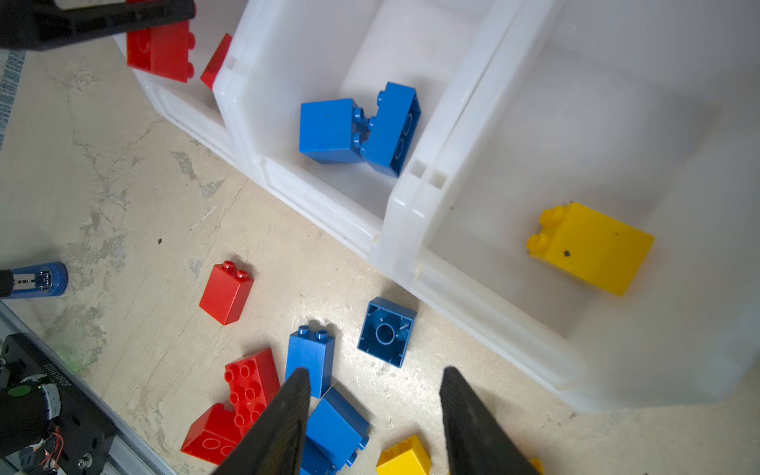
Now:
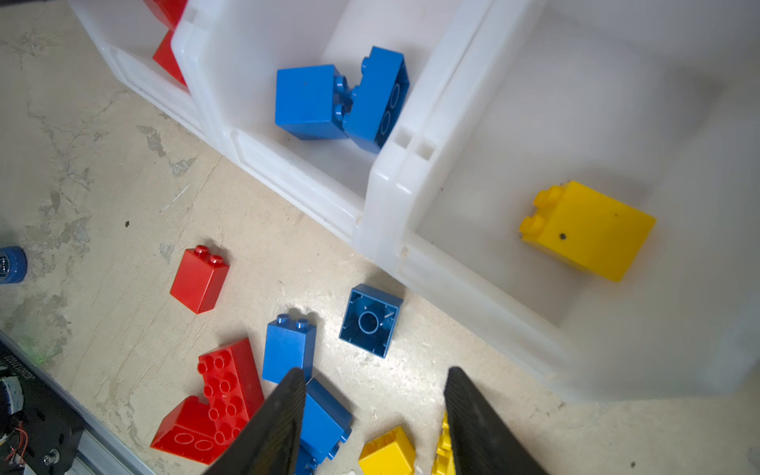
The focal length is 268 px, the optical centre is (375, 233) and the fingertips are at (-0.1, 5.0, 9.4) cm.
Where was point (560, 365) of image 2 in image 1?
[569, 375]
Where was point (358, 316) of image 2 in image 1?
[375, 327]
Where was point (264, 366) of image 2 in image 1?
[286, 375]
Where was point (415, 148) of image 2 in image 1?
[429, 178]
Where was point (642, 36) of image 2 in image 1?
[640, 67]
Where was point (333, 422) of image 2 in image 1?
[352, 429]
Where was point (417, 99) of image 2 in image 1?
[430, 134]
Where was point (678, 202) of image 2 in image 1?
[676, 220]
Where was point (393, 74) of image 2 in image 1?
[407, 106]
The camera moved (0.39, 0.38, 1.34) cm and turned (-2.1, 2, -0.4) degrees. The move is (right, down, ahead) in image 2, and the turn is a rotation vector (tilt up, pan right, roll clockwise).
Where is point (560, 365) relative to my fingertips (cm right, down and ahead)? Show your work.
In image 1: (569, 375)
Lens distortion: small
Corrected for the turn = (569, 375) rotated by (2.1, -2, 0.4) degrees = (551, 361)
Parallax in x = 551 − 560 = -9 px, too small to triangulate
Estimated depth ≈ 12.3 cm
Right of the camera ≈ 8.5 cm
Down from the camera ≈ 5.7 cm
From the fingertips = (right, down, depth) − fingertips = (8.5, 5.7, 12.3) − (-0.1, 5.0, 9.4) = (8.6, 0.7, 2.9) cm
Would the fingertips close on that exact spot? no
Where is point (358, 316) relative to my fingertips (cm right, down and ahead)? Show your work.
In image 1: (375, 327)
Lens distortion: small
Corrected for the turn = (375, 327) rotated by (2.1, -2, 0.4) degrees = (365, 316)
Parallax in x = 365 − 358 = 7 px, too small to triangulate
Estimated depth ≈ 18.0 cm
Right of the camera ≈ -1.2 cm
Down from the camera ≈ 5.2 cm
From the fingertips = (right, down, depth) − fingertips = (-1.2, 5.2, 18.0) − (-0.1, 5.0, 9.4) = (-1.1, 0.2, 8.6) cm
Would the fingertips close on that exact spot? no
